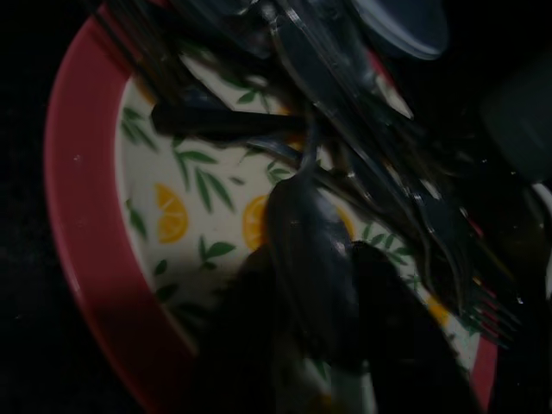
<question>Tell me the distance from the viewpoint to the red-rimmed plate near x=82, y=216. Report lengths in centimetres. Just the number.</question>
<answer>8.5</answer>
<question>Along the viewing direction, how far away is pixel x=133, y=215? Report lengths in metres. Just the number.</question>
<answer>0.088</answer>
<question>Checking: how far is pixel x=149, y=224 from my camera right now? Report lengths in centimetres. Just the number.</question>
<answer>9.0</answer>
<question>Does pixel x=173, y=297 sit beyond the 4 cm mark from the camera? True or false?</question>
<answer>True</answer>
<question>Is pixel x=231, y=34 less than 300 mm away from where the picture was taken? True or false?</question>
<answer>True</answer>
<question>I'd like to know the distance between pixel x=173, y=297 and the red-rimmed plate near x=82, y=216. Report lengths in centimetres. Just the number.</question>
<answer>3.0</answer>
